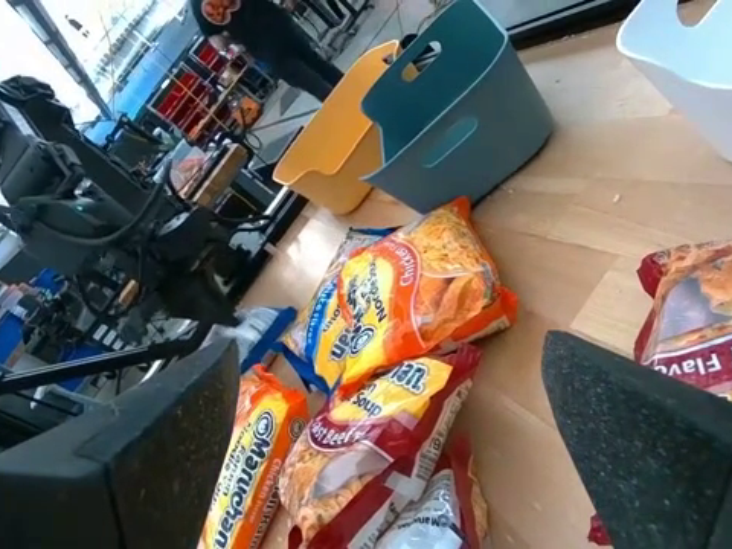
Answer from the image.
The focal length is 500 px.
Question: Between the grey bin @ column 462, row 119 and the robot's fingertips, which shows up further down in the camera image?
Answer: the robot's fingertips

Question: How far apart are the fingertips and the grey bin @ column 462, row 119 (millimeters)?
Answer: 270 millimeters

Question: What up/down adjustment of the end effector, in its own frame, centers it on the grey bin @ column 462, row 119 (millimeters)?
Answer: up: 35 millimeters

